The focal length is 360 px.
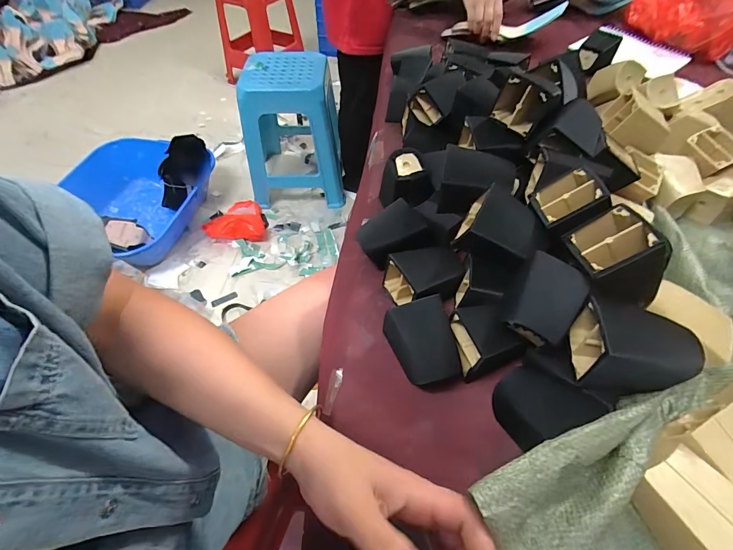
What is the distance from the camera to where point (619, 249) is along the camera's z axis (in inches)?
11.43

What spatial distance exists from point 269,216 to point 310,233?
0.20 m

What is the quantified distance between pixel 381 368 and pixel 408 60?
573mm

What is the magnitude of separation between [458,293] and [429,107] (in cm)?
29.3

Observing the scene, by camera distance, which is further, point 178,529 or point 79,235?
point 178,529

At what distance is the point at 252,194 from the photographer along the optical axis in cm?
150.0

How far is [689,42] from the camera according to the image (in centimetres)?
75.5

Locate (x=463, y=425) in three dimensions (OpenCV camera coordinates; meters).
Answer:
(0.090, 0.140, 0.336)

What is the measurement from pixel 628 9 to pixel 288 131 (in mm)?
1261

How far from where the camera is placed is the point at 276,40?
6.632 feet

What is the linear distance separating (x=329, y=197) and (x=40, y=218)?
129.9 centimetres

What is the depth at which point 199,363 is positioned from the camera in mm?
278

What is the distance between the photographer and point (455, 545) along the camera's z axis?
227 mm

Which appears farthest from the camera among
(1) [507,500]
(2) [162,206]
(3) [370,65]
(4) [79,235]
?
(2) [162,206]

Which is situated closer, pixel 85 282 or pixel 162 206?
pixel 85 282

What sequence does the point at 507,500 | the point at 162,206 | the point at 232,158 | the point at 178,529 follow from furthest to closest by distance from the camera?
the point at 232,158 > the point at 162,206 > the point at 178,529 > the point at 507,500

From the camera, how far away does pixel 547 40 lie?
32.04 inches

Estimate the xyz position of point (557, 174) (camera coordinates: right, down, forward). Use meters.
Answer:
(0.189, -0.100, 0.359)

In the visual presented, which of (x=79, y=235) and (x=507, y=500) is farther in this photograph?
(x=79, y=235)

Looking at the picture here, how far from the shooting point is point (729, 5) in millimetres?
713

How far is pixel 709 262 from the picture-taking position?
0.42 meters

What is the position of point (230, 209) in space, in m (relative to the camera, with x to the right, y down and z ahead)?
(-0.545, -0.261, 1.452)

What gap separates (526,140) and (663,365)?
0.909ft
